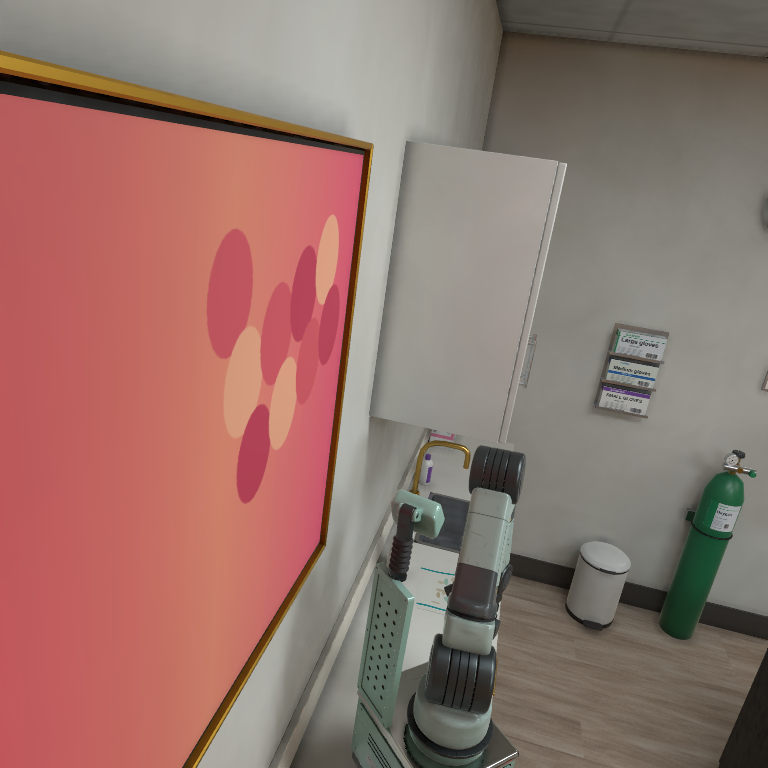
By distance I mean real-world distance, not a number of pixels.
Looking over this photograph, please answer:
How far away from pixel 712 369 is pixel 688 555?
934mm

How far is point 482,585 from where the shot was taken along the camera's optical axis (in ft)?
3.62

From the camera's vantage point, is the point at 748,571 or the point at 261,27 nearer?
the point at 261,27

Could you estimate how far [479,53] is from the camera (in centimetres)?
210.1

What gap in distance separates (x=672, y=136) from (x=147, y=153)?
9.283ft

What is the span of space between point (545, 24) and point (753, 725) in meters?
2.76

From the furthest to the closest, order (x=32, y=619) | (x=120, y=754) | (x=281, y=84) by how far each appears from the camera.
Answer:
(x=281, y=84)
(x=120, y=754)
(x=32, y=619)

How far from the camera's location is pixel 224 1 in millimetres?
507

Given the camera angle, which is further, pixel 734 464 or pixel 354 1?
pixel 734 464

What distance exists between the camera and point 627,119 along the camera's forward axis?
269.3 cm

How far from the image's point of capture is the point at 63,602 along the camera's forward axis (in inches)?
16.09

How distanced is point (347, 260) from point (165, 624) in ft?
1.81

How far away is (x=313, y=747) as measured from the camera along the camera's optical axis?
1.36 meters

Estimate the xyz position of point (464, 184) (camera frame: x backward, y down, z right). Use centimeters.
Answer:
(-126.8, -41.1, 16.6)

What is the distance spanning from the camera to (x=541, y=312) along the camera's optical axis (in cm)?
302.6

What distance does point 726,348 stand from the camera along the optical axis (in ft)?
9.45

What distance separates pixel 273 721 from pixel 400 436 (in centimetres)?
108.3

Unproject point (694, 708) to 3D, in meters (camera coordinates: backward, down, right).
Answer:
(-2.749, 1.450, 1.388)

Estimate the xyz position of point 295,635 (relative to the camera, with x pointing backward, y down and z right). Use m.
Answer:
(-1.200, 0.491, -0.173)

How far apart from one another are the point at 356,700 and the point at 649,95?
261.4cm

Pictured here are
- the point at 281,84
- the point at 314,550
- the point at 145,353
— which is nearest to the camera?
the point at 145,353

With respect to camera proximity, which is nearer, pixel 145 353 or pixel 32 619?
pixel 32 619

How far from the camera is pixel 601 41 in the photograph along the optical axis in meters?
2.63
